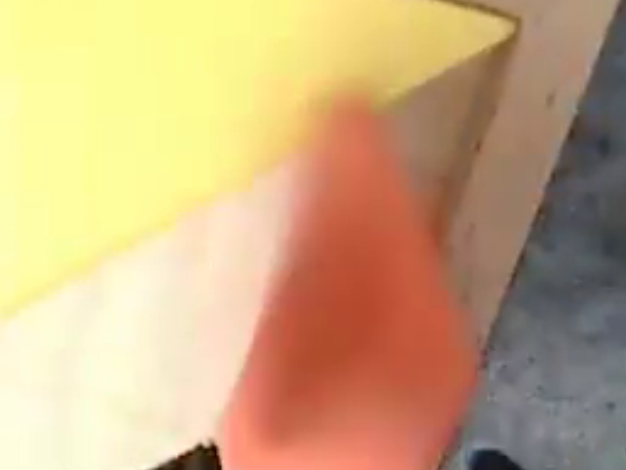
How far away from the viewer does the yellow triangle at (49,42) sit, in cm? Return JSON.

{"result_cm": 12.5}

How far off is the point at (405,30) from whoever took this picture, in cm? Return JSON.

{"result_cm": 12.3}

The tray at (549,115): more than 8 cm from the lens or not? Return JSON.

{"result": true}

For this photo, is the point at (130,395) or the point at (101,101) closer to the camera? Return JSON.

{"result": "point at (101,101)"}

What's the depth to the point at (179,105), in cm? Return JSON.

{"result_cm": 12.7}

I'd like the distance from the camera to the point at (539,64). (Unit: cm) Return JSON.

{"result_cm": 12.4}

